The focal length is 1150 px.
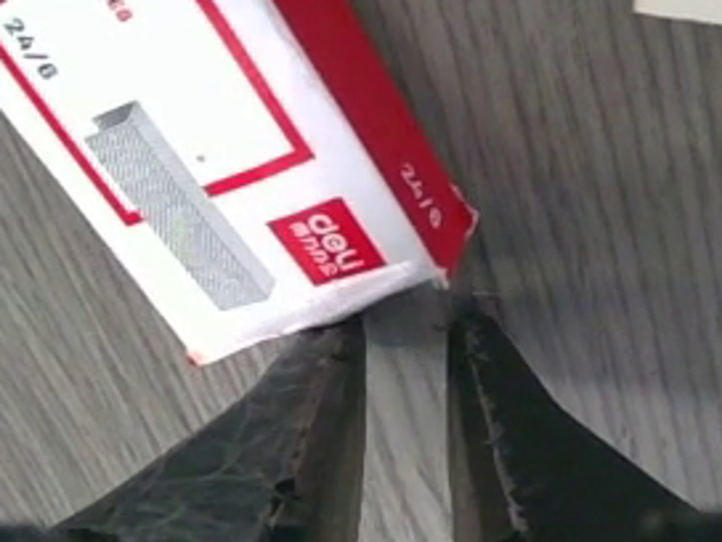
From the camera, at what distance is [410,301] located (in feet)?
0.490

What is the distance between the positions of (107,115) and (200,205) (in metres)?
0.014

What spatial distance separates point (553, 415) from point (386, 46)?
0.151 feet

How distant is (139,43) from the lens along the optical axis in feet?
0.375

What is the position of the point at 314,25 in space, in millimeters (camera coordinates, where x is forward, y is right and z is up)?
(115, -5, 25)

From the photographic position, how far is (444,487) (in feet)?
0.558

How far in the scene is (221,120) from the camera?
0.386 feet

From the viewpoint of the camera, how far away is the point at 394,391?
16.0cm

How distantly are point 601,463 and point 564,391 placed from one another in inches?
2.30

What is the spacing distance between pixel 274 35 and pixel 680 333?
2.52 inches

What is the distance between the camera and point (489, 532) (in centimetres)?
8.4

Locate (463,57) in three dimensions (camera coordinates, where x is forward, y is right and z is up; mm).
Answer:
(125, 11, 24)

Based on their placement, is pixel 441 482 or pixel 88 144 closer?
pixel 88 144

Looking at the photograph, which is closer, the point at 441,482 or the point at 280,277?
the point at 280,277

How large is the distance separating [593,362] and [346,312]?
0.037 metres

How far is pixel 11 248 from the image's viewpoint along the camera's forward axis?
6.37 inches

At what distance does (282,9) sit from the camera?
112mm

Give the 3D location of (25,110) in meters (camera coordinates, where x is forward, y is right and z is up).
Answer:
(0.126, -0.036, 0.018)

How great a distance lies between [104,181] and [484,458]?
55 mm

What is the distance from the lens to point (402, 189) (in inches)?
4.78
